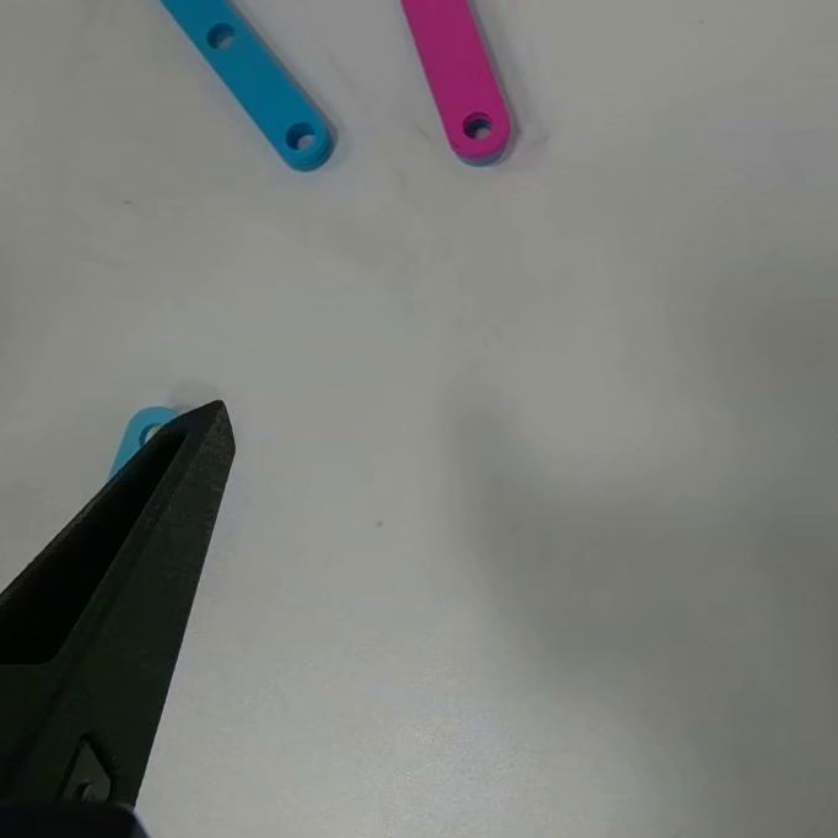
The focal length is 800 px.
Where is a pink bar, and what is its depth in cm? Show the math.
Pixel: (458, 71)
Edges: (429, 87), (491, 65)
Span in pixels = sqrt((491 - 429)^2 + (87 - 65)^2) = 66 px
Physical span ≈ 2.0 cm
Distance = focal length * physical span / span in pixels = 800 * 2.0 / 66 = 24.2 cm
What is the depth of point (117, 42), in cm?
28.2
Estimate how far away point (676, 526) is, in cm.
22.3
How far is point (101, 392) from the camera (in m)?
0.26
